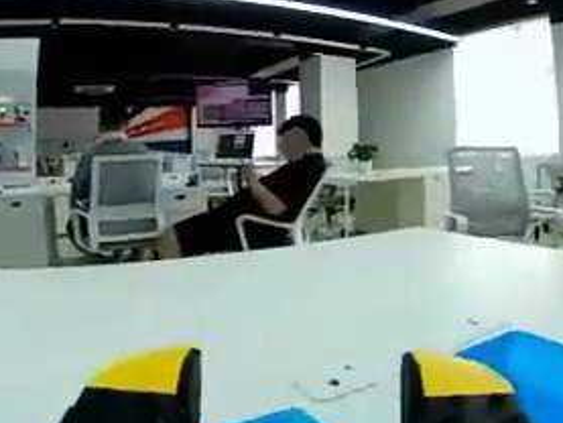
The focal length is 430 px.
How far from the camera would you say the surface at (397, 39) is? Approximately 4.65m.
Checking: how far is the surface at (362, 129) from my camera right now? Approximately 5.40m.
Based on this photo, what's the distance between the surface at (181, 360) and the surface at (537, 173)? Approximately 4.80m.
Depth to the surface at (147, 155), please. Approximately 2.44m.
